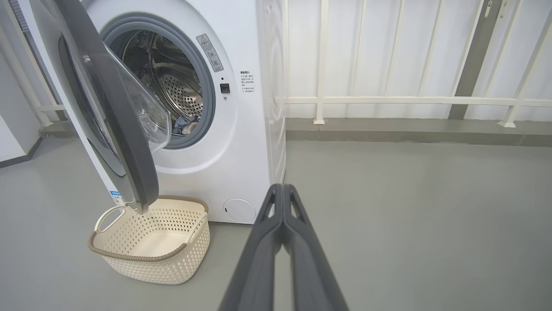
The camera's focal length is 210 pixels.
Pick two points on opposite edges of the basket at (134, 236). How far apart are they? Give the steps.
Real size ≈ 30.2 cm
Edges: (92, 233), (208, 243)
Size in pixels = sqrt((208 - 92)^2 + (243 - 233)^2) = 116 px
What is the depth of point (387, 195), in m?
0.800
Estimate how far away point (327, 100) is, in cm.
119.1
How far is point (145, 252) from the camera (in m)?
0.637
